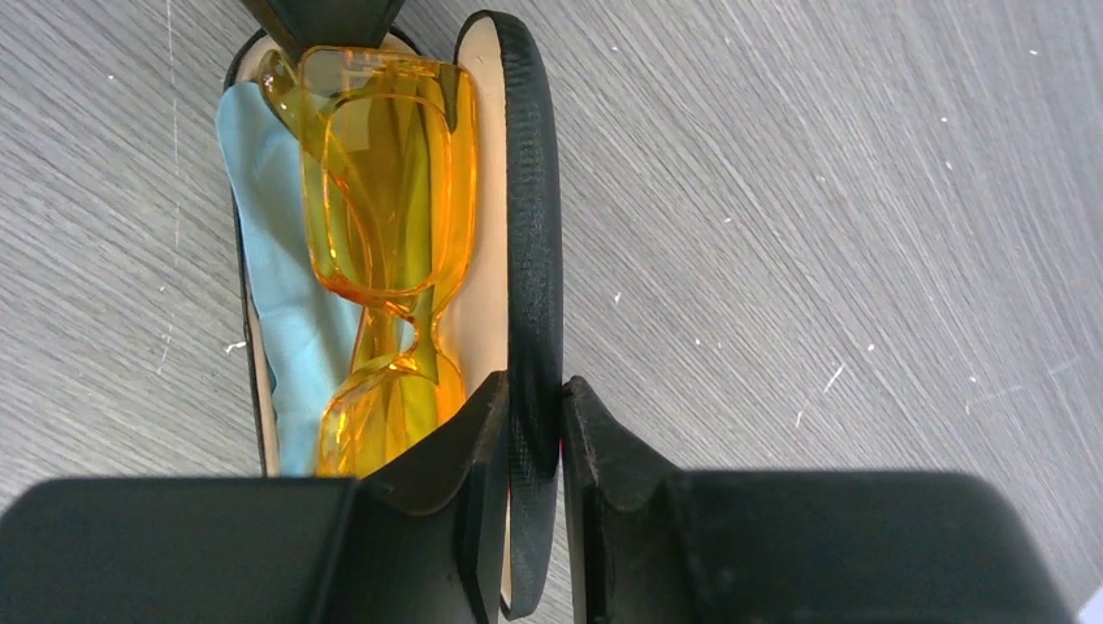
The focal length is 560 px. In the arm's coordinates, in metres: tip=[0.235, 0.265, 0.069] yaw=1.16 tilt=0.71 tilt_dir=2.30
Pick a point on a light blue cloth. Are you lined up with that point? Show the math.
Light blue cloth: pixel (308, 319)
Going straight down, the gripper lands at: (481, 333)
Offset right in the picture: about -0.055 m
Offset up in the picture: about 0.016 m
Picture right, in the arm's axes = (cos(yaw), sin(yaw)) = (cos(1.16), sin(1.16)) = (0.399, 0.917)
Picture up, in the arm's axes = (-sin(yaw), cos(yaw)) = (-0.917, 0.399)
Move = offset right * picture right + offset up * picture up = -0.055 * (0.399, 0.917) + 0.016 * (-0.917, 0.399) = (-0.037, -0.044) m
Goal = tip + move = (0.235, 0.265) + (-0.037, -0.044) = (0.198, 0.221) m
Length of the move = sqrt((-0.037)^2 + (-0.044)^2) = 0.057 m
Lined up (within 0.02 m)? 0.057 >= 0.02, so no
